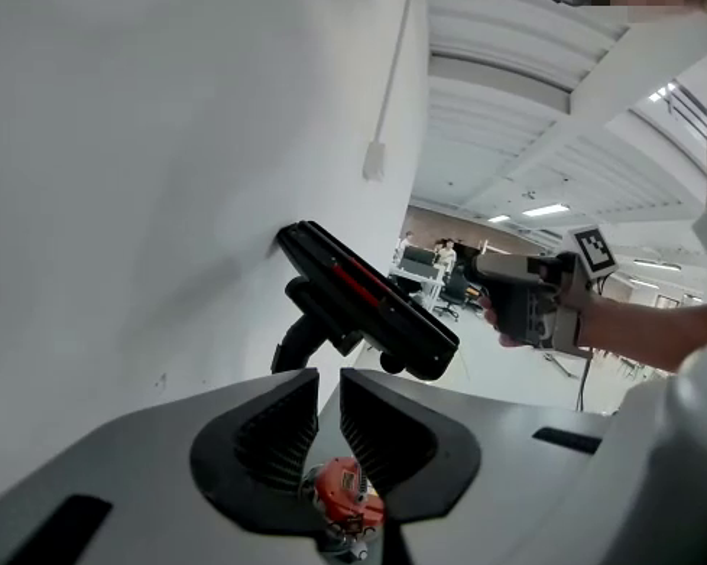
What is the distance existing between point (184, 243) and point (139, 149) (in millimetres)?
83

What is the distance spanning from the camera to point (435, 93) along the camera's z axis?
1630 millimetres

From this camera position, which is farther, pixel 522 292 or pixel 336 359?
pixel 336 359

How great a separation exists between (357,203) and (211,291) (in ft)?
1.547

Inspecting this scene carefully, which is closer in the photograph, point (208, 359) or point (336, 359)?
point (208, 359)

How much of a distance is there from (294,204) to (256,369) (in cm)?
28.4

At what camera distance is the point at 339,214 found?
1.565ft

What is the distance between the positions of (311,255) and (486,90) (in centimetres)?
197.5

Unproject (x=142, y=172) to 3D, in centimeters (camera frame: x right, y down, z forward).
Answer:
(-13.6, -6.9, 9.3)

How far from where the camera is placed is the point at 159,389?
0.161 meters

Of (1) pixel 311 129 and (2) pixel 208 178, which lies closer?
(2) pixel 208 178

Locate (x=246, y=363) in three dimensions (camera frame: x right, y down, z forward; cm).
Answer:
(-16.5, 13.1, 31.2)

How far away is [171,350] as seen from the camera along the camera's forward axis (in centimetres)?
16.7

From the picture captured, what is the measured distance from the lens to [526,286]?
21.8cm

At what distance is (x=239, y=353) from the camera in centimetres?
28.5

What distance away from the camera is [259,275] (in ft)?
0.904

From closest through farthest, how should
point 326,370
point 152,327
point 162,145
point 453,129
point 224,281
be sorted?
point 162,145, point 152,327, point 224,281, point 326,370, point 453,129

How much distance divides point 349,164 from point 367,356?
2.347 metres

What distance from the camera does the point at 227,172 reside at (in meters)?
0.164

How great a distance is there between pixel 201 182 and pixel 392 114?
0.726 metres

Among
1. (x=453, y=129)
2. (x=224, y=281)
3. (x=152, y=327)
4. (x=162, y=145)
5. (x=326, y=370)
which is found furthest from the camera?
(x=453, y=129)

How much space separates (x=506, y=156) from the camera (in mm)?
2378

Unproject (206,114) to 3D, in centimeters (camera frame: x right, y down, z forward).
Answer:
(-11.2, -12.9, 11.7)
